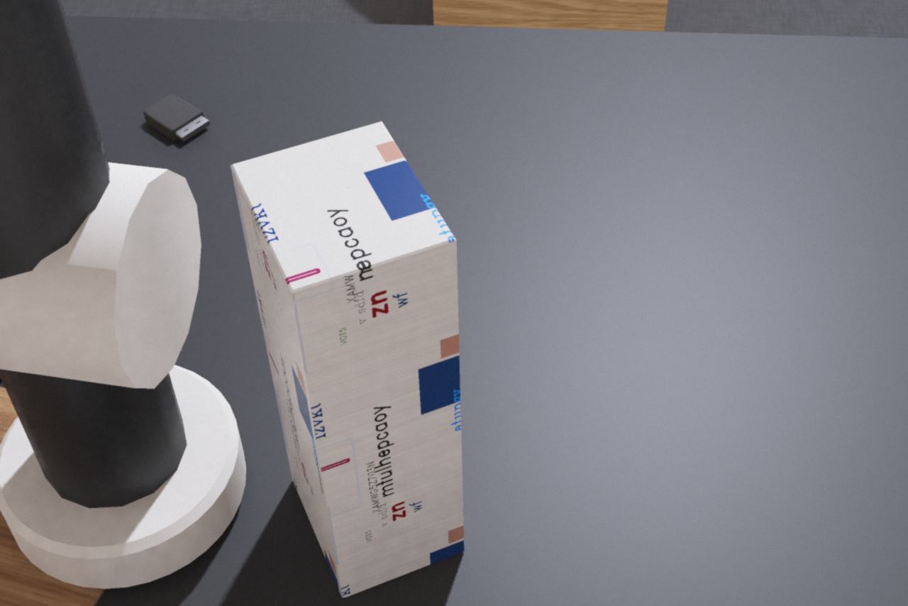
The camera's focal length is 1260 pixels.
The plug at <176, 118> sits 84.3 centimeters from the camera.
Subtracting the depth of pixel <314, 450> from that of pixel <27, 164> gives -7.8 centimeters.
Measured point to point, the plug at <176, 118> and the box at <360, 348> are 41.3 centimeters apart.
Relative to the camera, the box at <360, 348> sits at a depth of 48.5 centimeters.
